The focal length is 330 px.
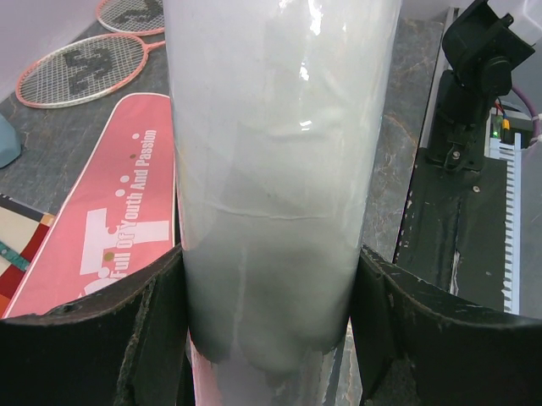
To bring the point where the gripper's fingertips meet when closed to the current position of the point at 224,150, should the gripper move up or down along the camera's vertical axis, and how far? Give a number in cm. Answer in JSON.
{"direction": "up", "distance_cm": 3.2}

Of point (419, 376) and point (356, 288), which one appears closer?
point (419, 376)

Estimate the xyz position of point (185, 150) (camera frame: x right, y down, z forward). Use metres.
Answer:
(-0.025, -0.015, 0.090)

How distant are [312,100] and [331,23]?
17 mm

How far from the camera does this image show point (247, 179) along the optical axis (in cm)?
8.5

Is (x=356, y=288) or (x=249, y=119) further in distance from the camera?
(x=356, y=288)

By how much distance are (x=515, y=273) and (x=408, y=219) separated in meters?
0.124

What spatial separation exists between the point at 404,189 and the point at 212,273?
1.247ft

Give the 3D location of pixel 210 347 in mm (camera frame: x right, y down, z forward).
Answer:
(-23, 50, 115)

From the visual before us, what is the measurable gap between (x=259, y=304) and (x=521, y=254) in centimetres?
39.3

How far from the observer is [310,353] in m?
0.110

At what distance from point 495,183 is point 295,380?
42.0 centimetres

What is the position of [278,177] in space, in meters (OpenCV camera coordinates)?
(0.001, -0.007, 0.084)

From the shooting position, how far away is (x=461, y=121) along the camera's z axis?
45.2 cm

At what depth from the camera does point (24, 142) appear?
0.527 metres

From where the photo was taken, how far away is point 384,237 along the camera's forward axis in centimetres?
39.5

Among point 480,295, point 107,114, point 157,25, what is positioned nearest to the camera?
point 480,295

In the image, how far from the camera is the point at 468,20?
0.370m

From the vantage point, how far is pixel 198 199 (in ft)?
0.301

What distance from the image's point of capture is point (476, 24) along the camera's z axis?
1.208ft

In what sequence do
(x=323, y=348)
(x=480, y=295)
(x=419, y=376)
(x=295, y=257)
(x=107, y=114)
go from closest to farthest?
(x=419, y=376) < (x=295, y=257) < (x=323, y=348) < (x=480, y=295) < (x=107, y=114)

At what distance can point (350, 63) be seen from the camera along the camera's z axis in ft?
0.253

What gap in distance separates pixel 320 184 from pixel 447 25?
692 millimetres

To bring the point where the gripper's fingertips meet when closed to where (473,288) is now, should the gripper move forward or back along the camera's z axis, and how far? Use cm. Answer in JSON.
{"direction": "forward", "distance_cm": 20.3}

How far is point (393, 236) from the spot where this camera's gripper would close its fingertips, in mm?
284

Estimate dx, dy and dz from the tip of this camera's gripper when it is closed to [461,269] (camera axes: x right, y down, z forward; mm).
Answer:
(207, 54, 216)
